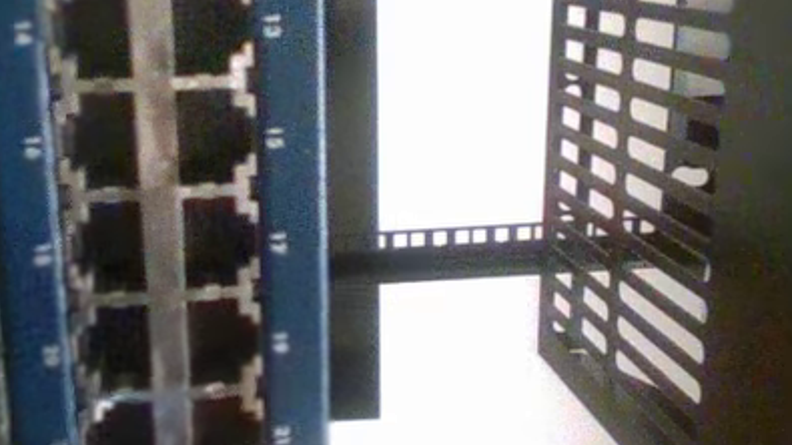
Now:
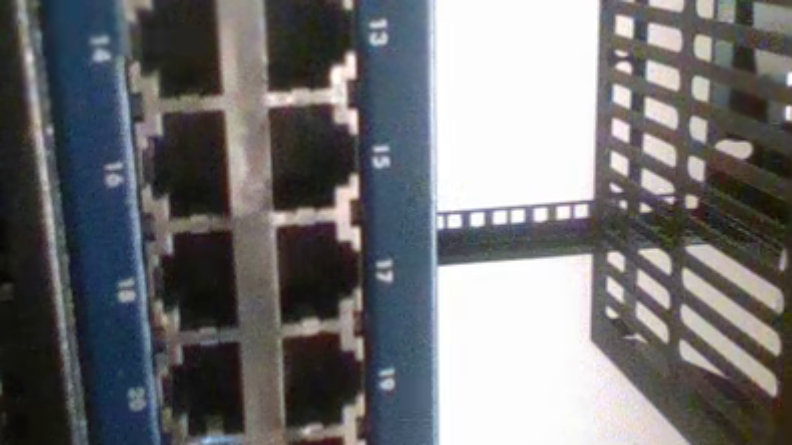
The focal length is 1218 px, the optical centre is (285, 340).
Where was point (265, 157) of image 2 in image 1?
[171, 135]
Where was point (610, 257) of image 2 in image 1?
[558, 274]
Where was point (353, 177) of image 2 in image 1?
[251, 156]
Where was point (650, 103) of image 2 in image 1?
[598, 125]
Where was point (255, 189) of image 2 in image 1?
[162, 164]
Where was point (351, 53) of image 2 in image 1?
[249, 43]
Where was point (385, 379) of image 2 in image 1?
[279, 343]
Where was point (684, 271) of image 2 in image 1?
[621, 284]
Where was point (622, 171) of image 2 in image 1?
[570, 191]
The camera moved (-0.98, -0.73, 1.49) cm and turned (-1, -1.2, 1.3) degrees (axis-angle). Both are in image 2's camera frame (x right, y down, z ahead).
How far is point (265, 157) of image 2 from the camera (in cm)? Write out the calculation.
Same point in image 1: (171, 135)
Lens distortion: small
Corrected for the turn = (171, 135) rotated by (1, 1.2, -1.3) degrees = (192, 116)
Parallax in x = 192 - 265 = -73 px
Pixels from centre = 192 - 285 = -93 px
Depth = (focal length * move right - pixels from centre * move ahead) / parallax = (1218 * (-0.98) - (-93) * 1.49) / (-73) = (-1193.64 - (-138.57)) / (-73) = -1055.07 / (-73) = 14.5 cm
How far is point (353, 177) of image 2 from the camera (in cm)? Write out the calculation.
Same point in image 1: (251, 156)
Lens distortion: small
Corrected for the turn = (251, 156) rotated by (1, 1.2, -1.3) degrees = (272, 135)
Parallax in x = 272 - 353 = -81 px
Pixels from centre = 272 - 285 = -13 px
Depth = (focal length * move right - pixels from centre * move ahead) / parallax = (1218 * (-0.98) - (-13) * 1.49) / (-81) = (-1193.64 - (-19.37)) / (-81) = -1174.27 / (-81) = 14.5 cm
